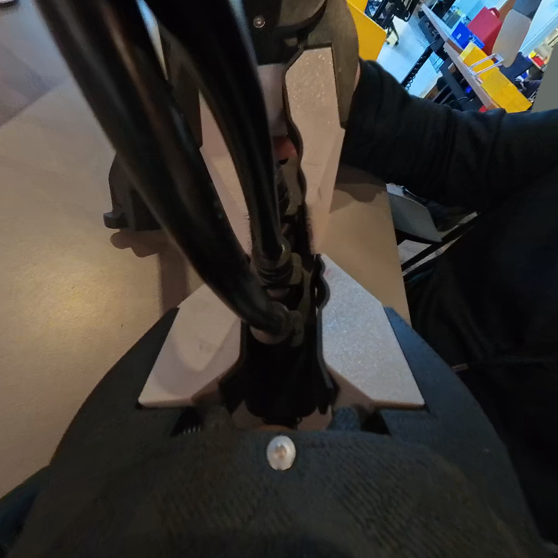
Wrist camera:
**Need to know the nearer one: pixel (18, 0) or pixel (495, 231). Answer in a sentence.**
That would be pixel (18, 0).

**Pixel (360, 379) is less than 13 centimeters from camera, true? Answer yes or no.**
yes

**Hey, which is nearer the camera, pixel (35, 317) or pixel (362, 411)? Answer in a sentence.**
That's pixel (362, 411).

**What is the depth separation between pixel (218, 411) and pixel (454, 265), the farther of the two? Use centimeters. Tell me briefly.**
27.2 centimeters farther.

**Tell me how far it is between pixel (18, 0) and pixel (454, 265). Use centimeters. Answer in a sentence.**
It's about 51.2 centimeters.

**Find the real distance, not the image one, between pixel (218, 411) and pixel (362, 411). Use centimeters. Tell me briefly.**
Estimated: 3.6 centimeters.

